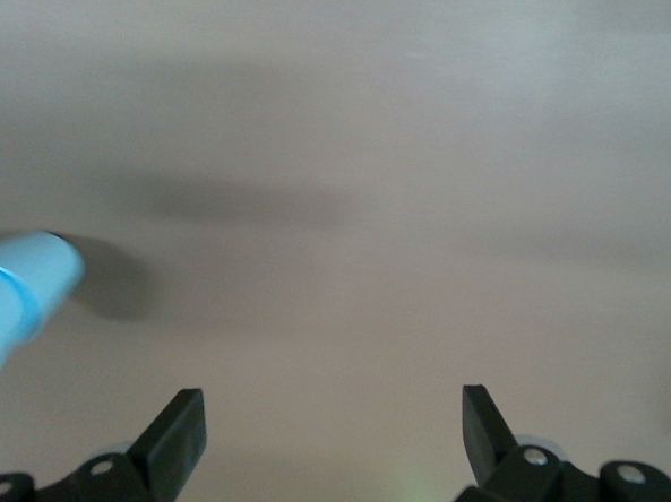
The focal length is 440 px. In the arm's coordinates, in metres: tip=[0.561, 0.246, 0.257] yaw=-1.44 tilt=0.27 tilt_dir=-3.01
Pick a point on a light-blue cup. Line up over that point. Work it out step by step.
Light-blue cup: pixel (41, 267)
Going straight down, the gripper lands at: (349, 193)
Offset right in the picture ≈ -0.263 m
Offset up in the picture ≈ -0.047 m
Picture right, in the arm's axes = (cos(yaw), sin(yaw)) = (cos(-1.44), sin(-1.44)) = (0.130, -0.991)
Picture up, in the arm's axes = (-sin(yaw), cos(yaw)) = (0.991, 0.130)
Move = offset right * picture right + offset up * picture up = -0.263 * (0.130, -0.991) + (-0.047) * (0.991, 0.130) = (-0.081, 0.255) m
New position = tip + move = (0.561, 0.246) + (-0.081, 0.255) = (0.480, 0.501) m
Length of the move = sqrt((-0.081)^2 + 0.255^2) = 0.268 m
Lined up to begin with (within 0.02 m)? 0.268 >= 0.02, so no
